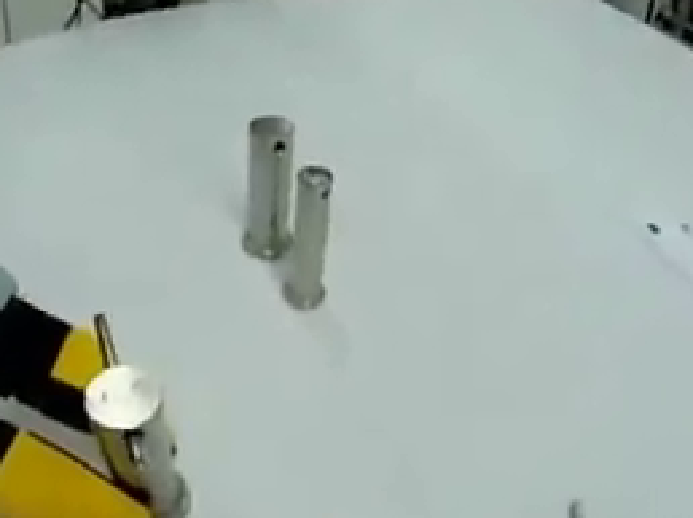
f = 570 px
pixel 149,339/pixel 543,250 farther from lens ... Pixel 543,250
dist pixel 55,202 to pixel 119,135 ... 77mm
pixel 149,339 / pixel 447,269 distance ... 144mm
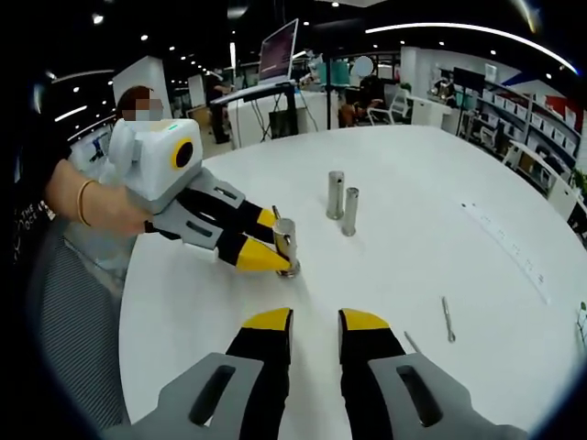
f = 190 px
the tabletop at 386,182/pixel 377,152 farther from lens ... Pixel 377,152
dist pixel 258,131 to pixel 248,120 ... 164mm
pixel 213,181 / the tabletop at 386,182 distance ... 288mm
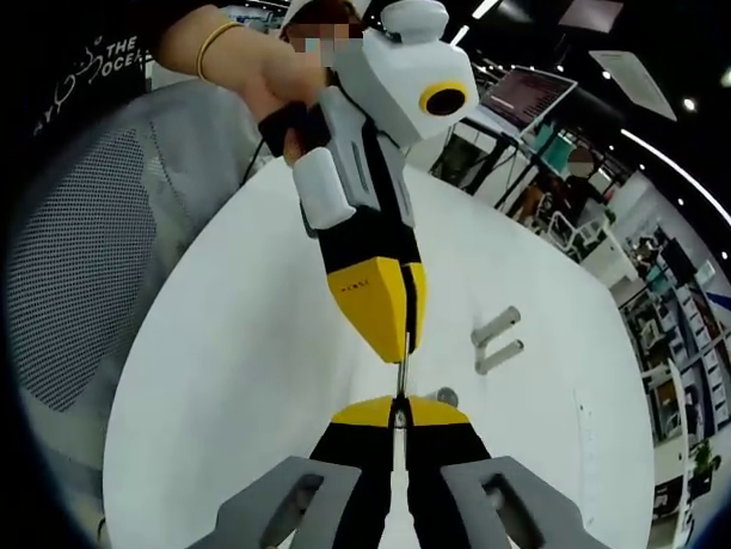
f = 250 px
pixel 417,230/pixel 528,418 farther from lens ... Pixel 417,230
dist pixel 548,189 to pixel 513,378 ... 2194mm
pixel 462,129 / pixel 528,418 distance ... 1995mm
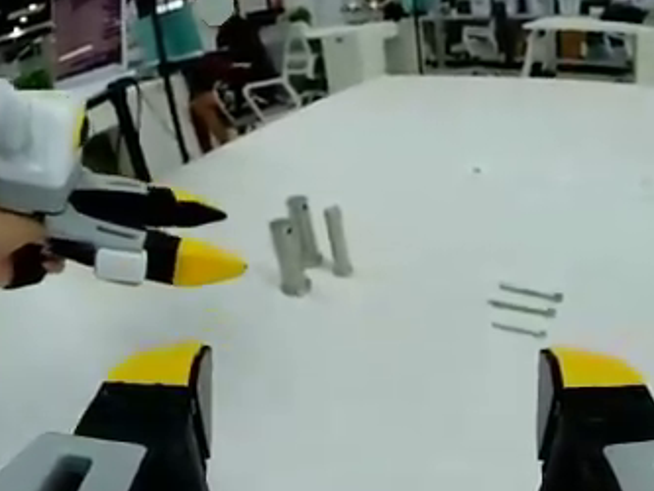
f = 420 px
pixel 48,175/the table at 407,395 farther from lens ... The table at 407,395
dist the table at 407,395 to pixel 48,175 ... 246mm
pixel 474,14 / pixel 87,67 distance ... 4891mm
